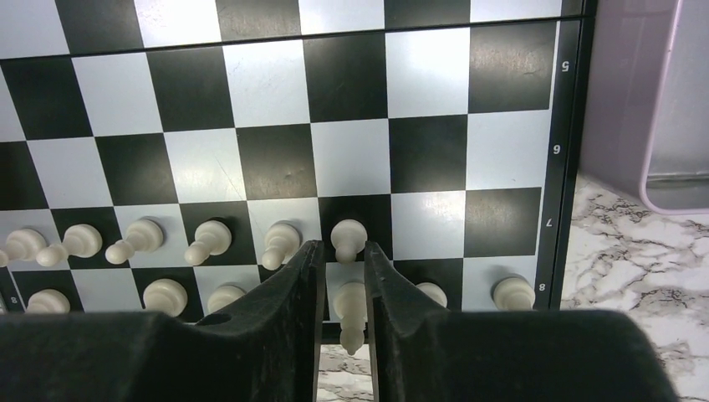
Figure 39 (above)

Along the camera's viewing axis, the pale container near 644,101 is 111 mm out.
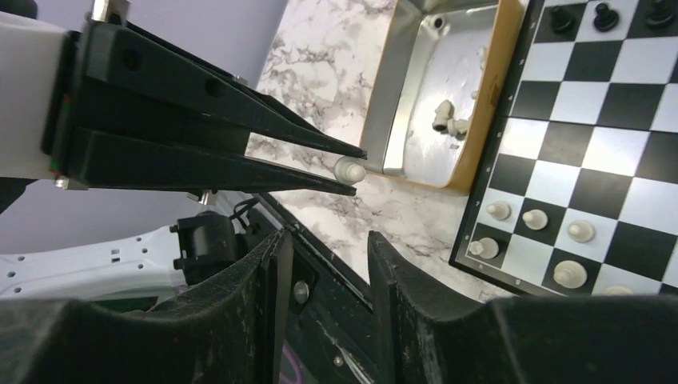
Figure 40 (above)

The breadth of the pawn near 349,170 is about 16 mm.
